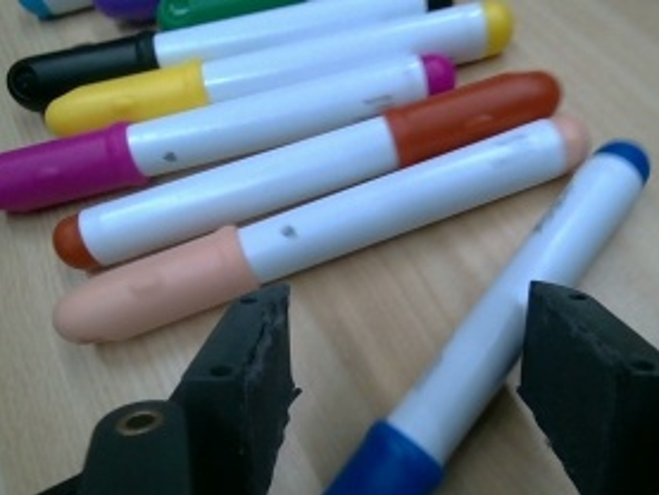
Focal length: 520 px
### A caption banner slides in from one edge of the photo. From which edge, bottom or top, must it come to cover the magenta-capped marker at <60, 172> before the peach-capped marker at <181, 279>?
top

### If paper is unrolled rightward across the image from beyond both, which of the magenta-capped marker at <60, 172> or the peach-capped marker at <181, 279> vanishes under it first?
the magenta-capped marker

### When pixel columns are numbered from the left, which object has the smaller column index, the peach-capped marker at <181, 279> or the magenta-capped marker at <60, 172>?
the magenta-capped marker

